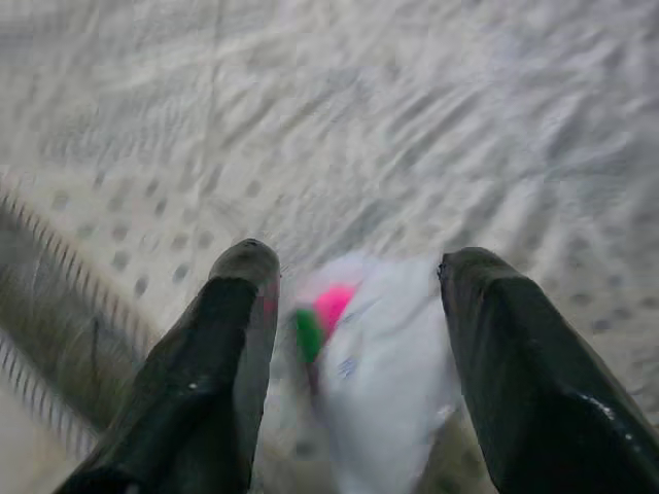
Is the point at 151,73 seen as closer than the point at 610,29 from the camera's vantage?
Yes

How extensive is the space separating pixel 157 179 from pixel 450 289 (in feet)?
0.512

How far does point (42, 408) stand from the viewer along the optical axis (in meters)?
0.180

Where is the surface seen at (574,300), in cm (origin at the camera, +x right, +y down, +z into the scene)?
(10.1, 2.3, 17.1)

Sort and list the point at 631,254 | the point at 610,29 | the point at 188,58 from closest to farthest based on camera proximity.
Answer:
the point at 631,254, the point at 188,58, the point at 610,29

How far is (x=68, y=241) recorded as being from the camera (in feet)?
0.572

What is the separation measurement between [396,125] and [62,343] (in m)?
0.197

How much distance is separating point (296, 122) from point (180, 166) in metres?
0.070

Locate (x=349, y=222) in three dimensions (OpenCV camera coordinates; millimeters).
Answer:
(9, -10, 190)

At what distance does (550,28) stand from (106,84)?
35.8 cm

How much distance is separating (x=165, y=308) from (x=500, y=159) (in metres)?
0.187

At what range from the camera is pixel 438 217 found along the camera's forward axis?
0.196 meters

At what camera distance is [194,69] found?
0.889 feet

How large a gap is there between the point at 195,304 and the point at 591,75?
13.67 inches

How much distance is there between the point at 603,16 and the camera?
1.275ft

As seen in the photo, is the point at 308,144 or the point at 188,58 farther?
the point at 188,58

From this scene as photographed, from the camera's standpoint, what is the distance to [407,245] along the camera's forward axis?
184 millimetres

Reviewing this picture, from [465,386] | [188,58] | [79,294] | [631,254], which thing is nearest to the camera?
[465,386]

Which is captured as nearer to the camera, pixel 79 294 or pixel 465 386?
pixel 465 386

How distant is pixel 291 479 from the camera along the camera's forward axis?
0.120 meters

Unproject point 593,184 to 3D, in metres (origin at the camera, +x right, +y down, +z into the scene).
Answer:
(0.141, -0.032, 0.222)

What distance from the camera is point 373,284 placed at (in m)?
0.166

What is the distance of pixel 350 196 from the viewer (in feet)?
0.661
